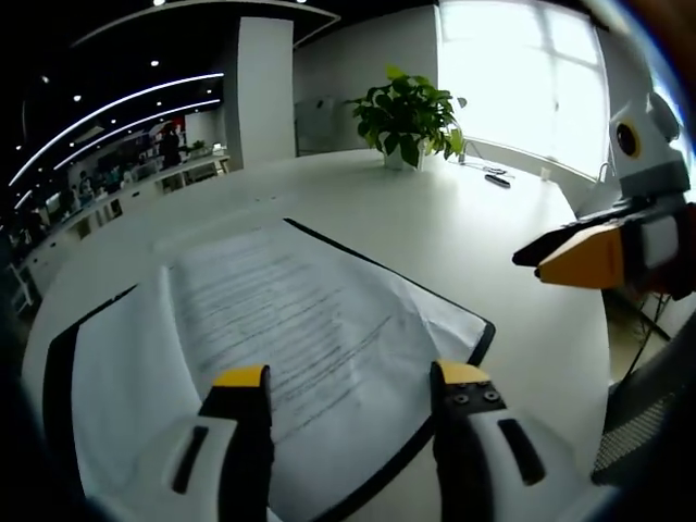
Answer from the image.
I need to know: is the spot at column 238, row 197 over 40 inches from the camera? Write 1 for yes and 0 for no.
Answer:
0
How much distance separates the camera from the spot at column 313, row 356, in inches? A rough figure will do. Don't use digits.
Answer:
five inches
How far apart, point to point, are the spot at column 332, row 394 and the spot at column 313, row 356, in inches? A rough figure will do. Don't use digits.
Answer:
one inch
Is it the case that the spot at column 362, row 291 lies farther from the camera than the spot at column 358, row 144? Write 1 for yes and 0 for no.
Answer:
0
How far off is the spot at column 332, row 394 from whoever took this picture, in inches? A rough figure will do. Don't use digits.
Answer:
four inches
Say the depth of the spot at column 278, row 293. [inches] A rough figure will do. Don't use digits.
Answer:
seven inches
